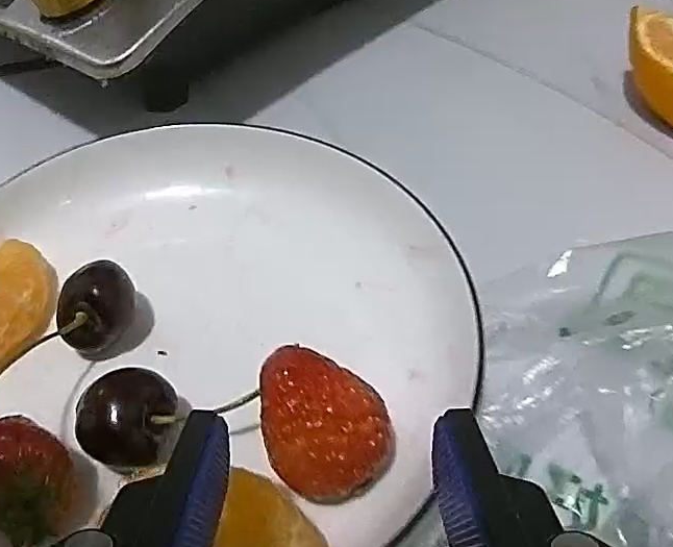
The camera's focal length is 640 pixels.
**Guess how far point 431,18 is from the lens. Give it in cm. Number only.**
37.4

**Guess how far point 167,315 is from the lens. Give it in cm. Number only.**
20.7

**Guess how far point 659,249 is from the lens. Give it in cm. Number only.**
16.9

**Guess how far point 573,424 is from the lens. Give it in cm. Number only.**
18.2

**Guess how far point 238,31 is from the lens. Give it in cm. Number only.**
30.3

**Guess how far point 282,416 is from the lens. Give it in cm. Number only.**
15.2

